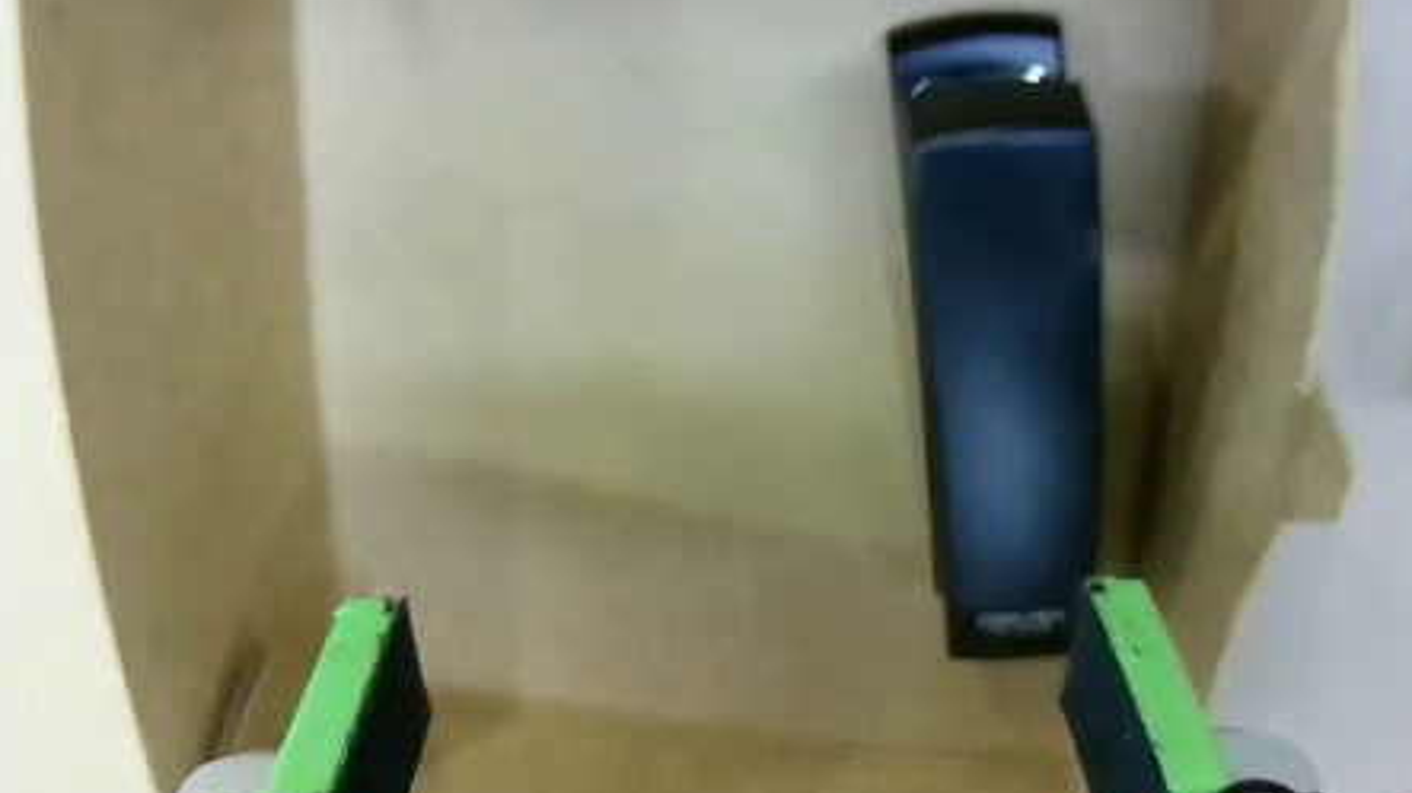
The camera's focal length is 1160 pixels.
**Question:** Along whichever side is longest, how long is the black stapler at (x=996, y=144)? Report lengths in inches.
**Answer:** 4.8 inches

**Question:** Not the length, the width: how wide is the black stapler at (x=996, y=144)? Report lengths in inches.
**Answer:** 1.1 inches

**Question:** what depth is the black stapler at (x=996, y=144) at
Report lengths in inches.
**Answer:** 6.2 inches

